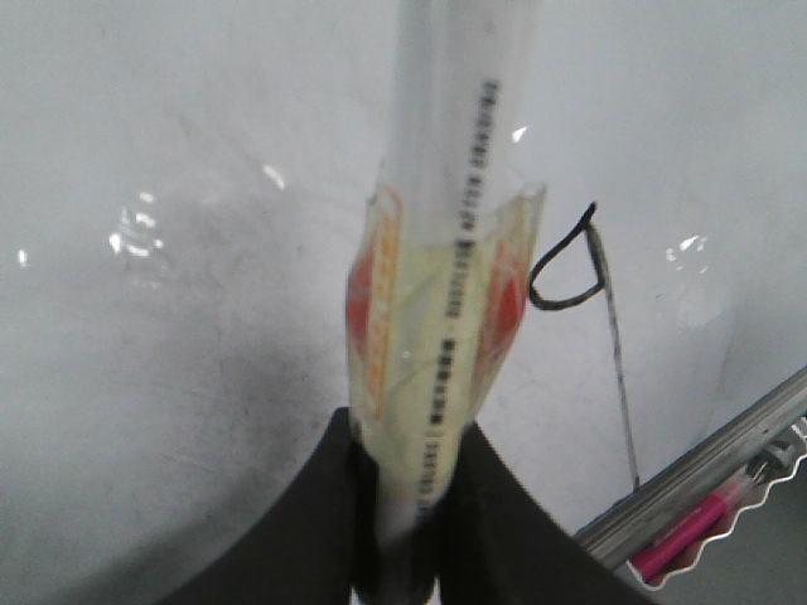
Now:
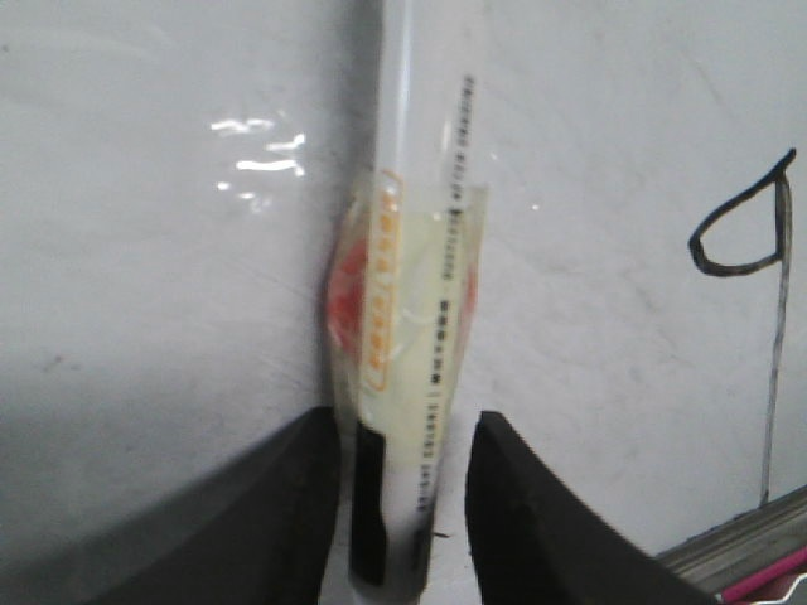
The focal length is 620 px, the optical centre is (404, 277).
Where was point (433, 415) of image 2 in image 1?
moved
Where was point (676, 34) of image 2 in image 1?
hidden
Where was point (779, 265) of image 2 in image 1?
[603, 292]
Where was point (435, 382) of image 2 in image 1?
moved
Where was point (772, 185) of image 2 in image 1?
[583, 233]
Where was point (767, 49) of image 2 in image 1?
[554, 132]
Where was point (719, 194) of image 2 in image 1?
[540, 247]
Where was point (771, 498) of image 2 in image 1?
[641, 482]
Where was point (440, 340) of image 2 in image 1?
moved
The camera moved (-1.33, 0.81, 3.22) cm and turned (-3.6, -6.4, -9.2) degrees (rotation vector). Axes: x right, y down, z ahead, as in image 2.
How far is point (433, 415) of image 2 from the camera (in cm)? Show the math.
Match in image 1: it moved, so can't triangulate
Estimated depth ≈ 10.4 cm
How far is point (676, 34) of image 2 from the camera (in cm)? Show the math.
Match in image 1: hidden, so can't triangulate
Estimated depth ≈ 14.5 cm
